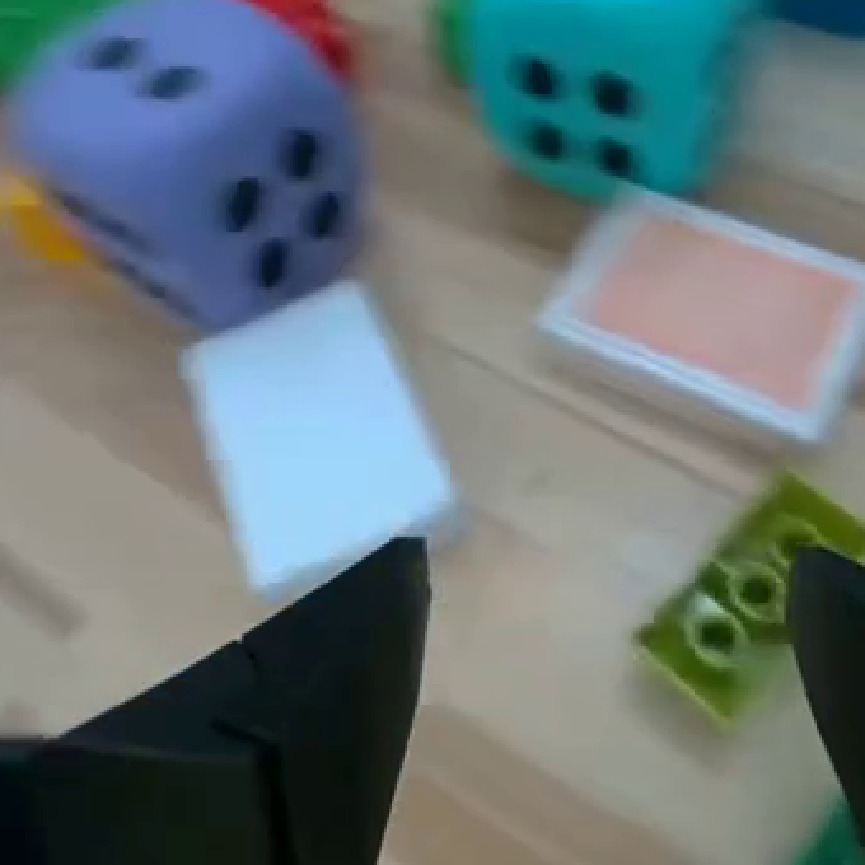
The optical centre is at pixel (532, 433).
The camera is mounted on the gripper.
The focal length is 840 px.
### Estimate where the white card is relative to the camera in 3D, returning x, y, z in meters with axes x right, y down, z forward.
-0.064, 0.003, 0.243

